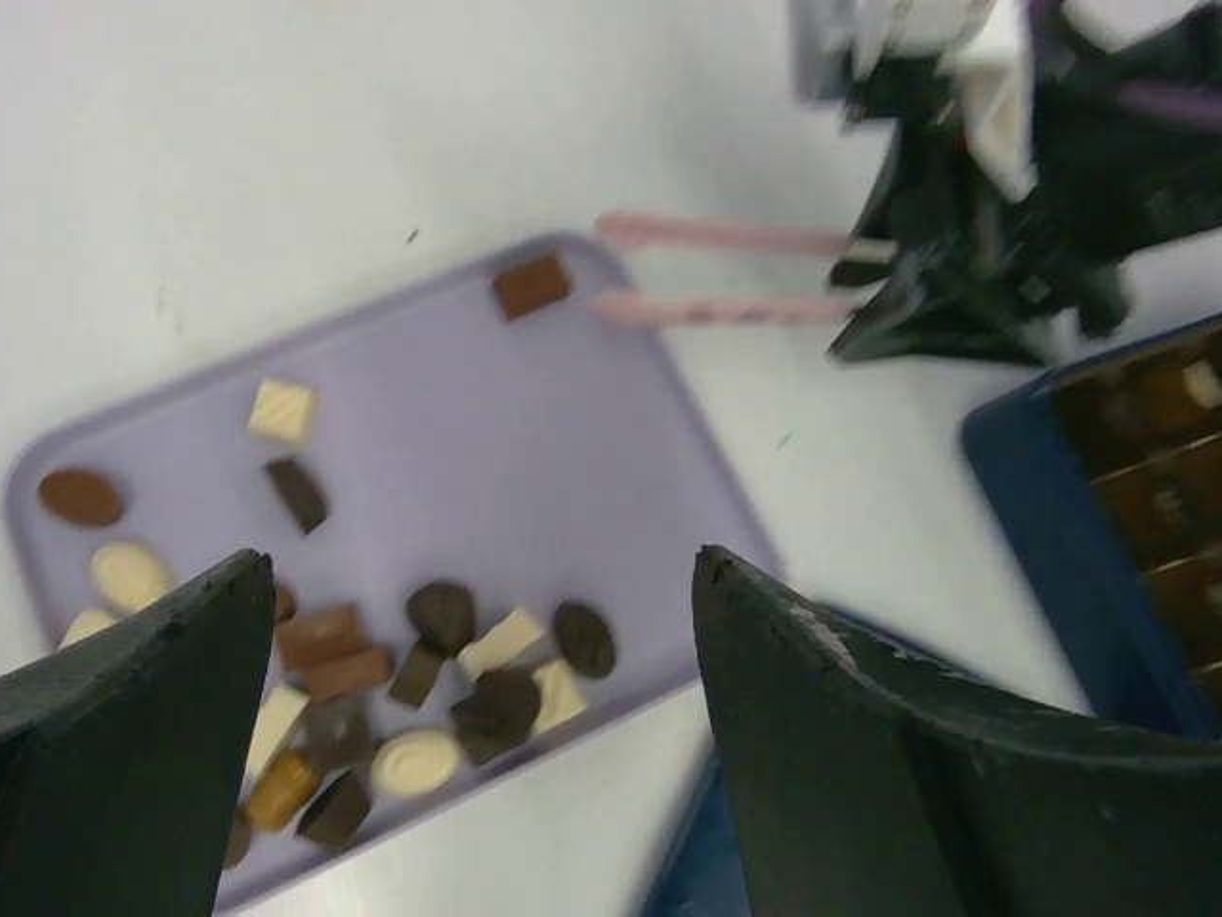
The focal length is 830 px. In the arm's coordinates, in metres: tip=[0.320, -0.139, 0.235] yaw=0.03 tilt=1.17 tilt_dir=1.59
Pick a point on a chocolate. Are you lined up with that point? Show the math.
Chocolate: at (583, 635)
Where the gripper would land if lowered straight down: (477, 646)
Error right in the picture ≈ 0.046 m
Error up in the picture ≈ 0.006 m
Picture right, in the arm's axes = (cos(yaw), sin(yaw)) = (cos(0.03), sin(0.03)) = (1.000, 0.030)
Picture up, in the arm's axes = (-sin(yaw), cos(yaw)) = (-0.030, 1.000)
Move = error right × picture right + error up × picture up = 0.046 × (1.000, 0.030) + 0.006 × (-0.030, 1.000) = (0.046, 0.007) m
Goal = tip + move = (0.320, -0.139) + (0.046, 0.007) = (0.366, -0.132) m
Length of the move = √(0.046² + 0.007²) = 0.047 m
Lined up (within 0.02 m)? 0.047 ≥ 0.02, so no
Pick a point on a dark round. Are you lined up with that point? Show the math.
Dark round: at (442, 602)
Where the gripper would land if lowered straight down: (477, 646)
Error right in the picture ≈ -0.015 m
Error up in the picture ≈ 0.018 m
Picture right, in the arm's axes = (cos(yaw), sin(yaw)) = (cos(0.03), sin(0.03)) = (1.000, 0.030)
Picture up, in the arm's axes = (-sin(yaw), cos(yaw)) = (-0.030, 1.000)
Move = error right × picture right + error up × picture up = -0.015 × (1.000, 0.030) + 0.018 × (-0.030, 1.000) = (-0.016, 0.018) m
Goal = tip + move = (0.320, -0.139) + (-0.016, 0.018) = (0.304, -0.121) m
Length of the move = √((-0.016)² + 0.018²) = 0.024 m
Lined up (within 0.02 m)? 0.024 ≥ 0.02, so no
